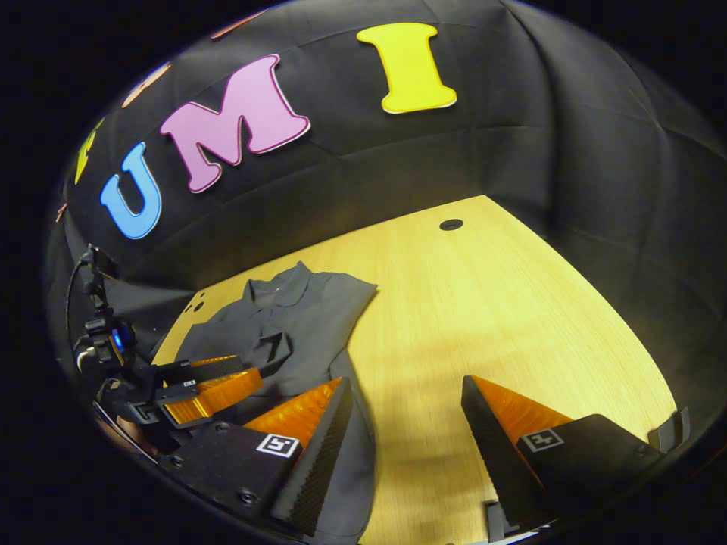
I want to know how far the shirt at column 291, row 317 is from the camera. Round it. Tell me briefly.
The camera is separated from the shirt at column 291, row 317 by 40 centimetres.
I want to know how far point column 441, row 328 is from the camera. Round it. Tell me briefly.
The camera is separated from point column 441, row 328 by 28 centimetres.
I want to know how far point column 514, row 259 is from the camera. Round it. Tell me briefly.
The camera is separated from point column 514, row 259 by 33 centimetres.
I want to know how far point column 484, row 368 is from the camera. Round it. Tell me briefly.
The camera is separated from point column 484, row 368 by 21 centimetres.
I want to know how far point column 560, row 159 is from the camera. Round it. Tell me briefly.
The camera is separated from point column 560, row 159 by 38 centimetres.
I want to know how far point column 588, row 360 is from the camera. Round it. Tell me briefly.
The camera is separated from point column 588, row 360 by 15 centimetres.
